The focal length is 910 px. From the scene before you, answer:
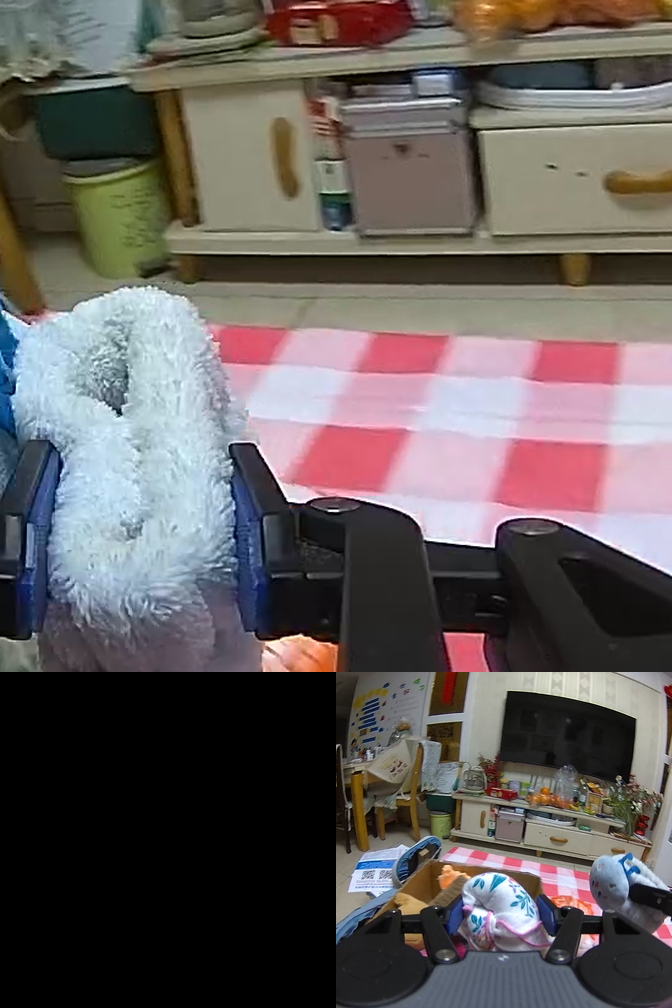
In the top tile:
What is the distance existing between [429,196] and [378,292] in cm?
19.8

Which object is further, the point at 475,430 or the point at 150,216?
the point at 150,216

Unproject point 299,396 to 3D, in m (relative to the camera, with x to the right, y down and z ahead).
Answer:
(-0.020, 0.035, 0.526)

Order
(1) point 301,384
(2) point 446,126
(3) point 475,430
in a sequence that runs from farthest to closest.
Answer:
(2) point 446,126, (1) point 301,384, (3) point 475,430

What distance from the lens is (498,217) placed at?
4.695 ft

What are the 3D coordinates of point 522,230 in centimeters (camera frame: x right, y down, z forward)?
(30.1, -16.2, 143.1)

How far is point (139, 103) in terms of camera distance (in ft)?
5.28

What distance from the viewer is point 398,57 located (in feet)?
4.47

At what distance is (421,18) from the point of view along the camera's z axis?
4.791ft

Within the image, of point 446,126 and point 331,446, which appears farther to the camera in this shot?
point 446,126

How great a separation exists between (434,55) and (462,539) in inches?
42.66

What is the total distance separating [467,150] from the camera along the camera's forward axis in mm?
1398

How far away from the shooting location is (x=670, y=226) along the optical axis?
1.35m

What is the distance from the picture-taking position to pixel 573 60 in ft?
4.29

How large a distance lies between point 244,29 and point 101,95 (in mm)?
314

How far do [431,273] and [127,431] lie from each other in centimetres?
146.2

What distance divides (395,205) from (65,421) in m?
1.37

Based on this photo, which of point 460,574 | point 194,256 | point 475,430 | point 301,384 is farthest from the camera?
point 194,256

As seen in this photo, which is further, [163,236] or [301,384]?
[163,236]

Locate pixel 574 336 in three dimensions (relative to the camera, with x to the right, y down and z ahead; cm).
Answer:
(36.2, 0.6, 134.2)

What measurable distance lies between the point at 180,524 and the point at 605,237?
1.37 metres

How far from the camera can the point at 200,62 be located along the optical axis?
149.6 cm

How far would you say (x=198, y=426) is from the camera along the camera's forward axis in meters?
0.13
